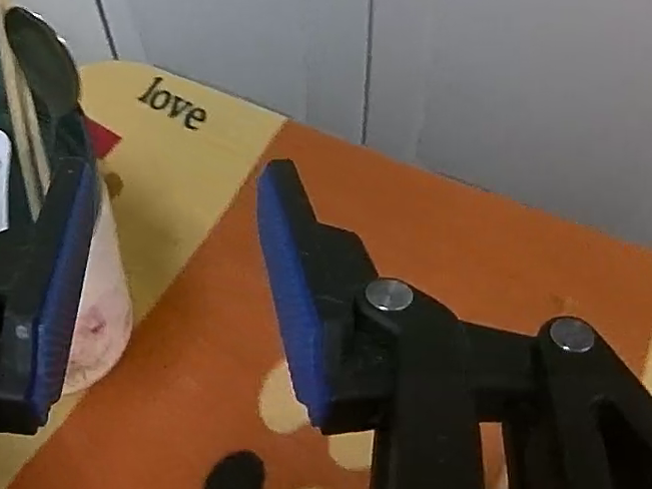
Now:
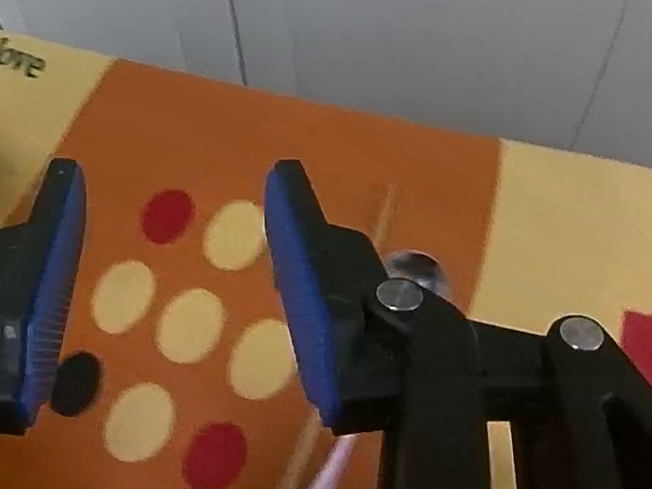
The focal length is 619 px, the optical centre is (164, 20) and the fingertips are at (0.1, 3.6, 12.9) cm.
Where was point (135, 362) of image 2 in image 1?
[301, 465]
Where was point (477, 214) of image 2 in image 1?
[644, 326]
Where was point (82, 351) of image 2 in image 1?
[243, 449]
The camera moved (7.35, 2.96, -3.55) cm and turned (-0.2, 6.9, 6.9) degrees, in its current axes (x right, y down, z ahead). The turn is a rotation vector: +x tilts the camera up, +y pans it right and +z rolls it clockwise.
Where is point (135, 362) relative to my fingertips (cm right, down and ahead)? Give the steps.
Same point in image 1: (301, 465)
Lens distortion: too large to triangulate
Estimated depth ≈ 26.7 cm
Right of the camera ≈ -1.4 cm
Down from the camera ≈ 16.5 cm
From the fingertips = (right, down, depth) - fingertips = (-1.4, 16.5, 26.7) - (0.1, 3.6, 12.9) = (-1.5, 12.9, 13.8) cm
Would closing now pinch that exact spot? no
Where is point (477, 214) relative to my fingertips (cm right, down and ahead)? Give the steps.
Same point in image 1: (644, 326)
Lens distortion: too large to triangulate
Estimated depth ≈ 28.4 cm
Right of the camera ≈ 16.4 cm
Down from the camera ≈ 10.2 cm
From the fingertips = (right, down, depth) - fingertips = (16.4, 10.2, 28.4) - (0.1, 3.6, 12.9) = (16.3, 6.6, 15.5) cm
Would closing now pinch that exact spot? no
